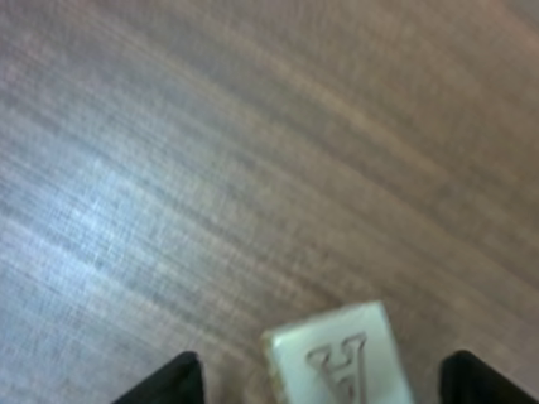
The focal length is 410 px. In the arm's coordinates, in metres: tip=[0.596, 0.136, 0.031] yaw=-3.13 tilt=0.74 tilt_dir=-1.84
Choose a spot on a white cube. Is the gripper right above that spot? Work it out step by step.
White cube: pixel (335, 365)
Going straight down, the gripper lands at: (314, 369)
Gap right in the picture ≈ 0.005 m
Gap up in the picture ≈ 0.001 m
Picture right, in the arm's axes = (cos(yaw), sin(yaw)) = (cos(-3.13), sin(-3.13)) = (-1.000, -0.012)
Picture up, in the arm's axes = (-sin(yaw), cos(yaw)) = (0.012, -1.000)
Move = gap right * picture right + gap up * picture up = 0.005 * (-1.000, -0.012) + 0.001 * (0.012, -1.000) = (-0.005, -0.001) m
Target = tip + move = (0.596, 0.136) + (-0.005, -0.001) = (0.591, 0.135) m
Distance to move = sqrt((-0.005)^2 + (-0.001)^2) = 0.005 m
Lined up (within 0.02 m)? 0.005 < 0.02, so yes
